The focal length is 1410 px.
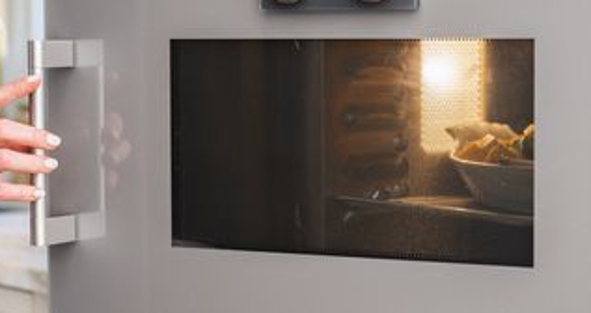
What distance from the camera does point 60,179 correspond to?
1199 mm

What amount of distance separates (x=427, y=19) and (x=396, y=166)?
12 cm

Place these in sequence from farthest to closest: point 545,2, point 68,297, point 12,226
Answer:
point 12,226 > point 68,297 > point 545,2

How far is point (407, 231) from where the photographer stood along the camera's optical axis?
3.70ft

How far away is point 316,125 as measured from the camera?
45.5 inches

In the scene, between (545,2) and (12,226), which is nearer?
(545,2)

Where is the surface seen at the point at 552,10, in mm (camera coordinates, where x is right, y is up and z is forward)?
(193, 110, 1056)

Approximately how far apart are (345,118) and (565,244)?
0.20 meters

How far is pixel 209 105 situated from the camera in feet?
3.89

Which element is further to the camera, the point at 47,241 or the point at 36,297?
the point at 36,297

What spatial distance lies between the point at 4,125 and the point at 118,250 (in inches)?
8.0

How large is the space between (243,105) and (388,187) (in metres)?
0.14

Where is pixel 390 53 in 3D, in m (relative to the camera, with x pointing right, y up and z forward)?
(0.08, 0.08, 1.11)

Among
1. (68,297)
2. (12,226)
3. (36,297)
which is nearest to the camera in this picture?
(68,297)

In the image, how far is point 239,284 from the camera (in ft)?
3.88

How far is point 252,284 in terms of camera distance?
3.86 feet

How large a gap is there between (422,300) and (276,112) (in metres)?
0.20

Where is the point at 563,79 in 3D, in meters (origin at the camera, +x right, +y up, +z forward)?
(0.20, 0.06, 1.06)

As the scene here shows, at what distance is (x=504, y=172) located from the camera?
42.6 inches

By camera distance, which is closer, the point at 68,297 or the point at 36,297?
the point at 68,297

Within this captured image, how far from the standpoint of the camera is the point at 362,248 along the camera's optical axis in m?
1.15

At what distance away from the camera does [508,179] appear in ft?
3.55

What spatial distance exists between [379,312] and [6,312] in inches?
32.1
